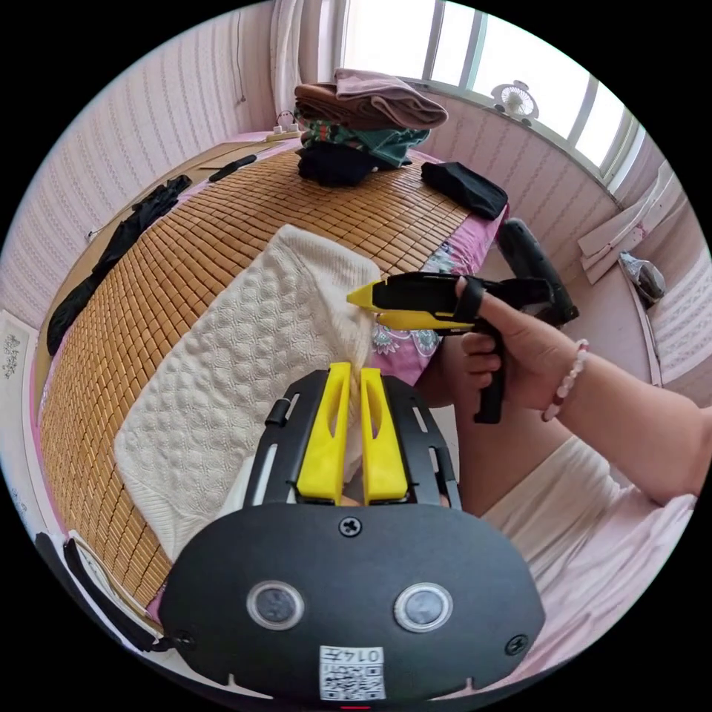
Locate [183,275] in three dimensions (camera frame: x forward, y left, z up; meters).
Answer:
(0.416, 0.478, 0.234)

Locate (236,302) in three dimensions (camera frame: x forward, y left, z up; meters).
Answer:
(0.321, 0.217, 0.104)

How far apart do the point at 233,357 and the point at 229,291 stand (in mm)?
122

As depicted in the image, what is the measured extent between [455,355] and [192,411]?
48.3 centimetres

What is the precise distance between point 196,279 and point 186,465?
43.5 cm

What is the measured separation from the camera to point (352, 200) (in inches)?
20.87

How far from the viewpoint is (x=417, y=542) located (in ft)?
0.135

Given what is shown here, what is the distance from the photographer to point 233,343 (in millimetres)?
321

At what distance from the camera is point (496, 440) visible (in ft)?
0.896

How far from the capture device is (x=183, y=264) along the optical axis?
1.417ft

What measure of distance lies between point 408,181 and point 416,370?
2.443 feet

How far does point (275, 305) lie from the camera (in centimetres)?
33.5

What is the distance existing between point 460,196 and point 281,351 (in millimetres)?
775

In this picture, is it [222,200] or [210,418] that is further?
[222,200]

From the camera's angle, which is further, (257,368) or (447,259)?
(447,259)

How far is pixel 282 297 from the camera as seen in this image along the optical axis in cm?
33.7

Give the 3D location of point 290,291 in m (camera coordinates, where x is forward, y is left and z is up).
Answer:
(0.337, 0.119, 0.120)

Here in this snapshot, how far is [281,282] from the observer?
0.336 meters

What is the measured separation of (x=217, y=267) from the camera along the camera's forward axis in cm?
42.6

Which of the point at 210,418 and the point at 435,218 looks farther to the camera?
the point at 435,218
